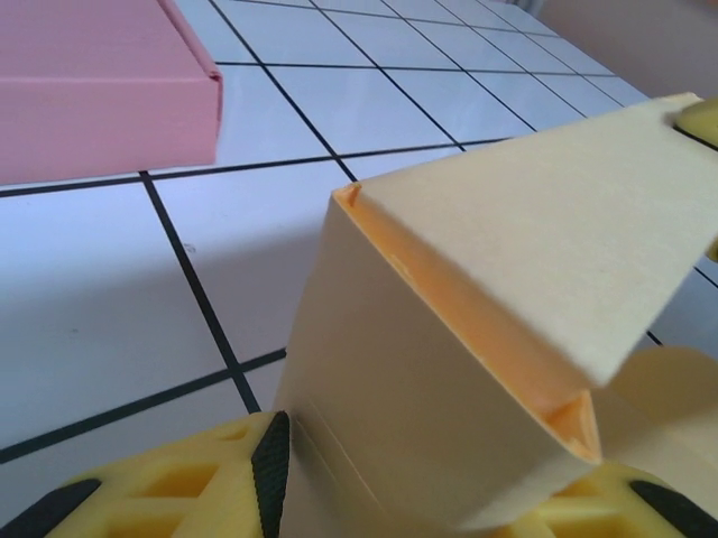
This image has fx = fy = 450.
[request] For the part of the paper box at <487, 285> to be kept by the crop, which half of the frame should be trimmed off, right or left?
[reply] Left.
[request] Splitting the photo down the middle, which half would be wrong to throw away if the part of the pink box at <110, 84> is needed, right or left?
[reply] Left.
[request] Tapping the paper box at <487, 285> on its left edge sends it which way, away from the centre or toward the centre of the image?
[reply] Away from the centre.
